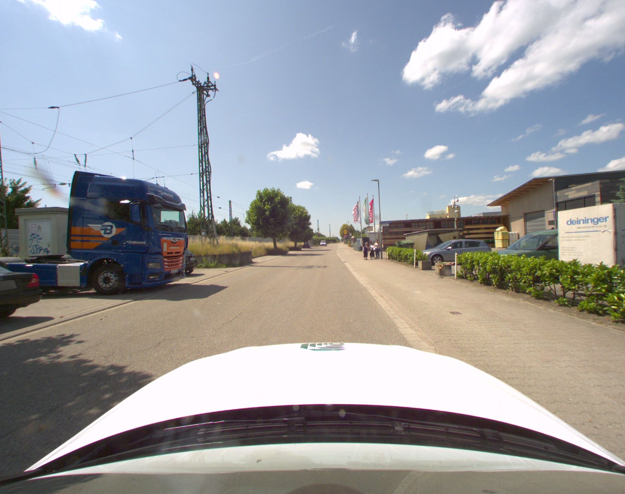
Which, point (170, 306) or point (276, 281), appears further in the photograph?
point (276, 281)

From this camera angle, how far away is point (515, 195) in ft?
142

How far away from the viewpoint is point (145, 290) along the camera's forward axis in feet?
31.1

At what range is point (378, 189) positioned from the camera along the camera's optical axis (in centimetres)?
2170

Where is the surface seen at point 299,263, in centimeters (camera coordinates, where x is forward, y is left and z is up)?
(2119, 99, -126)

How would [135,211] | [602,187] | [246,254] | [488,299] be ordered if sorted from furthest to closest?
[602,187] > [246,254] > [135,211] > [488,299]

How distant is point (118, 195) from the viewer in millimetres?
8585

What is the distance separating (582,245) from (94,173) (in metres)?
13.8

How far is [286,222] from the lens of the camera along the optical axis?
36.7 m

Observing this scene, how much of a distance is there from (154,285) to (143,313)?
9.06 ft

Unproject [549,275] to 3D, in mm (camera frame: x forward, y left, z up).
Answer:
(5787, -5199, -613)

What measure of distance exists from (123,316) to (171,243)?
3909 millimetres

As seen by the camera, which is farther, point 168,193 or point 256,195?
point 256,195

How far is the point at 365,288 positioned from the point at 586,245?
220 inches

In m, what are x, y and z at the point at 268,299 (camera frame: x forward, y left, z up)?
(7.38, 1.18, -1.41)

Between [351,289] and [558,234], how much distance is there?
18.9 ft

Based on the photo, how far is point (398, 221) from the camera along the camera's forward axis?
2083 inches

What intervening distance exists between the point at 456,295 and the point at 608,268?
2900 millimetres

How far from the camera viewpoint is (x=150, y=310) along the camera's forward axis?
654 centimetres

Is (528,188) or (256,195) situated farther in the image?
(528,188)

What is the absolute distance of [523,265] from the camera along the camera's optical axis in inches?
257

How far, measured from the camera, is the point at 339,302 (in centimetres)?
682

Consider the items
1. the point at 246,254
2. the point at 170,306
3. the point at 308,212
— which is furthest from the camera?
the point at 308,212
